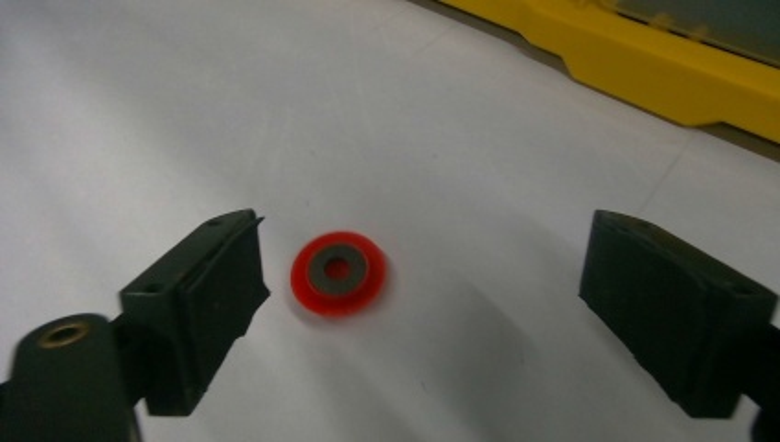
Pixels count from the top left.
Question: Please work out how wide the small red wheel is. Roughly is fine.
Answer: 3 cm.

